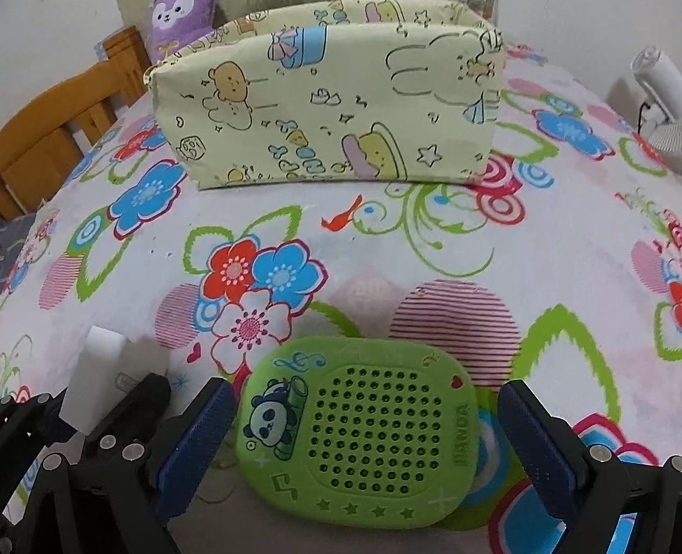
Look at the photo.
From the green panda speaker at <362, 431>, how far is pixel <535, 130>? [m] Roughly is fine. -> 0.26 meters
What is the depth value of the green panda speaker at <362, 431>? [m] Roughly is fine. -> 0.11 meters
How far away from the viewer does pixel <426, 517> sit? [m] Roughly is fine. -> 0.09 meters
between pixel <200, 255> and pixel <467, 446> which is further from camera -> pixel <200, 255>
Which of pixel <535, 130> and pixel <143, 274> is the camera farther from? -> pixel <535, 130>
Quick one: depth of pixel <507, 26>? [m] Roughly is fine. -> 0.43 meters
